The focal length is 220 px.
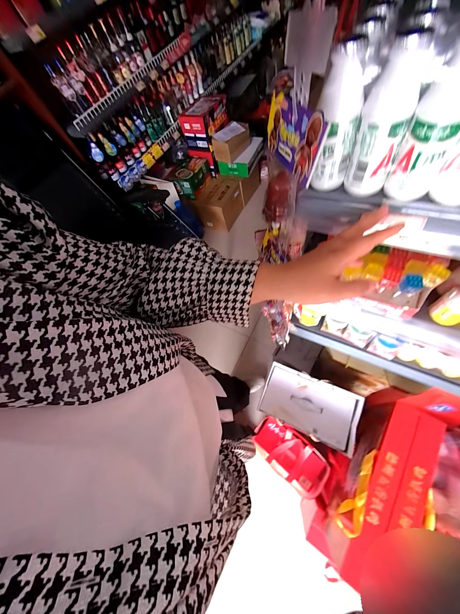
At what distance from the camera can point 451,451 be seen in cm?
78.1

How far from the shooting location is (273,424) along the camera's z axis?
1.048 m

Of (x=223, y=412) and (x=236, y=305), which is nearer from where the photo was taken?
(x=236, y=305)

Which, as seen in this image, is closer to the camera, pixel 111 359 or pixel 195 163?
pixel 111 359

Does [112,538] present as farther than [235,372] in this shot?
No

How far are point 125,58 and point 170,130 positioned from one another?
0.457m

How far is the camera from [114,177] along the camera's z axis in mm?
1560

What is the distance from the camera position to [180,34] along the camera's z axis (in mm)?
1489

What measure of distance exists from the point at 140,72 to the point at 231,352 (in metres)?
2.022

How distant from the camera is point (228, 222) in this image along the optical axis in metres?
2.029

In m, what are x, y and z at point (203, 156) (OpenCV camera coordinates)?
(-0.220, -1.249, 1.795)

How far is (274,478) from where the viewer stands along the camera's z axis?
0.923 metres

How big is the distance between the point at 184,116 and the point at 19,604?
222.0cm

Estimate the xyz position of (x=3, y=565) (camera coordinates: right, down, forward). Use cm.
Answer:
(-11.5, 13.0, 11.1)

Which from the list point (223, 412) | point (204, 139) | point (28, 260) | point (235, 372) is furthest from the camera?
point (204, 139)

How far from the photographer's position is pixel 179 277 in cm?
28.1

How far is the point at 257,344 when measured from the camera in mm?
1399

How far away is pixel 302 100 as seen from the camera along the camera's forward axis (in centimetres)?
21.9

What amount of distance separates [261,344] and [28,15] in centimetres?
211.2

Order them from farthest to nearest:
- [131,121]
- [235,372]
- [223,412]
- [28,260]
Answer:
[131,121], [235,372], [223,412], [28,260]

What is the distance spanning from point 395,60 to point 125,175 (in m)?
1.814

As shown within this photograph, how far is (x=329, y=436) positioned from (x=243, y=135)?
2.001 metres

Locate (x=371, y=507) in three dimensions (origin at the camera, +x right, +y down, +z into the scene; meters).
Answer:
(0.349, 0.495, 0.545)
